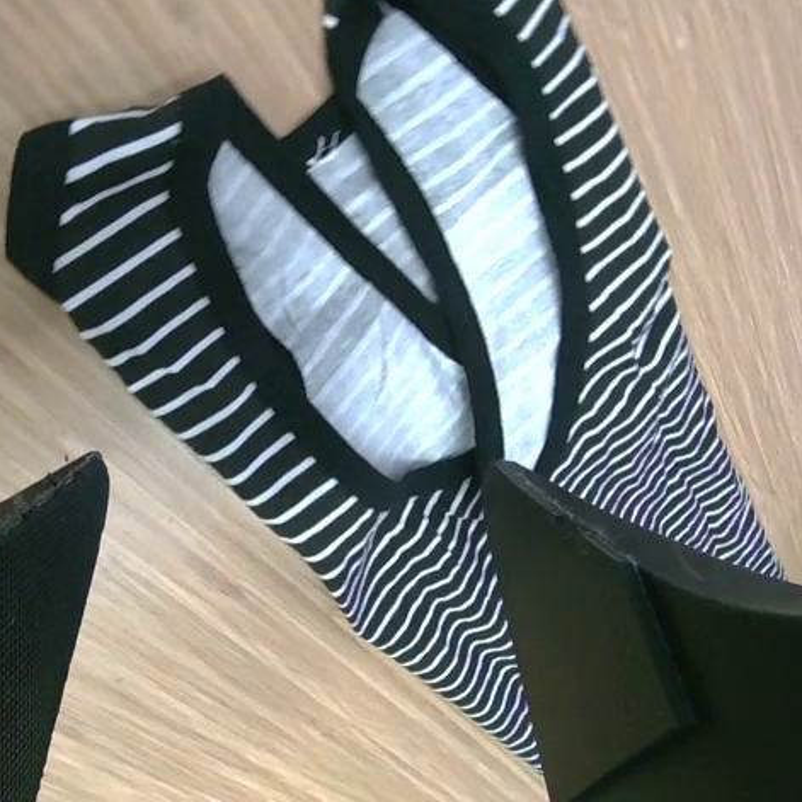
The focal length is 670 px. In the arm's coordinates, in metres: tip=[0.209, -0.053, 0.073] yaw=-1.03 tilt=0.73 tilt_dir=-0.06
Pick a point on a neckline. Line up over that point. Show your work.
Neckline: at (217, 116)
Going straight down, the gripper lands at: (228, 421)
Gap right in the picture ≈ 0.002 m
Gap up in the picture ≈ 0.079 m
Picture right, in the arm's axes = (cos(yaw), sin(yaw)) = (cos(-1.03), sin(-1.03)) = (0.515, -0.857)
Picture up, in the arm's axes = (-sin(yaw), cos(yaw)) = (0.857, 0.515)
Move = gap right · picture right + gap up · picture up = 0.002 · (0.515, -0.857) + 0.079 · (0.857, 0.515) = (0.069, 0.039) m
Goal = tip + move = (0.209, -0.053) + (0.069, 0.039) = (0.278, -0.014) m
Distance to move = √(0.069² + 0.039²) = 0.079 m
Lined up to begin with (within 0.02 m)? 0.079 ≥ 0.02, so no
